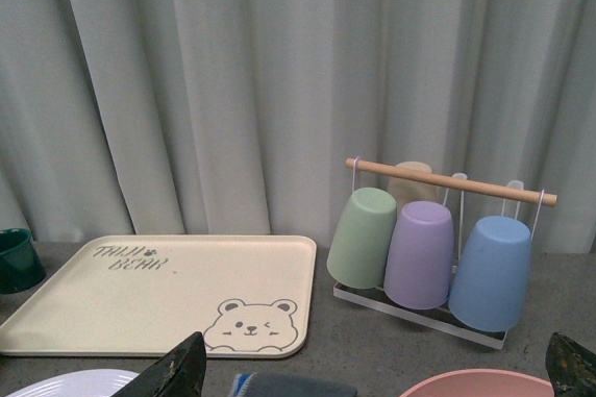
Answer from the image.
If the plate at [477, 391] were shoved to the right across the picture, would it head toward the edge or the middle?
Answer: the edge
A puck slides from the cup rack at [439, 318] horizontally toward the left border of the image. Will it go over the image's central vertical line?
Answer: yes
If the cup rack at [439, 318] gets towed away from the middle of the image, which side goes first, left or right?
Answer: right
